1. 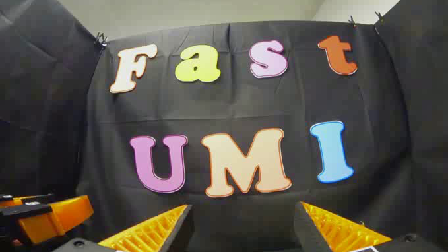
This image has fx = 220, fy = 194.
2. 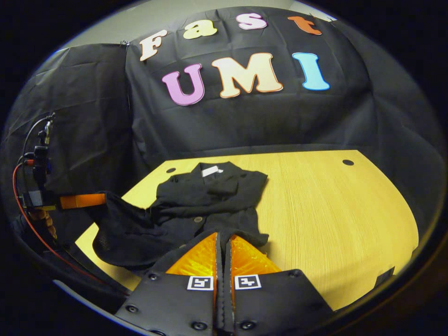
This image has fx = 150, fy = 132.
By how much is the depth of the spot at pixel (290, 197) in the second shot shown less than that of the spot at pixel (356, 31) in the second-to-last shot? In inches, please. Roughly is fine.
25 inches
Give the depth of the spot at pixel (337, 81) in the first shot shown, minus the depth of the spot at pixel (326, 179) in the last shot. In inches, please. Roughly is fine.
20 inches
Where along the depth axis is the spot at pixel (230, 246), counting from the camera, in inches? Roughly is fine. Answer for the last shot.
about 4 inches
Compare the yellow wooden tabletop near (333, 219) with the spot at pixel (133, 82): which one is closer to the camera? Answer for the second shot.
the yellow wooden tabletop near (333, 219)
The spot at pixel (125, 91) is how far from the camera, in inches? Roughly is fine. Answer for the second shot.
about 33 inches
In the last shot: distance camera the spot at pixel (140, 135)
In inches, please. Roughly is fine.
about 39 inches
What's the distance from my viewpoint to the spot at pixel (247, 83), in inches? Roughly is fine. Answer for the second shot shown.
about 29 inches
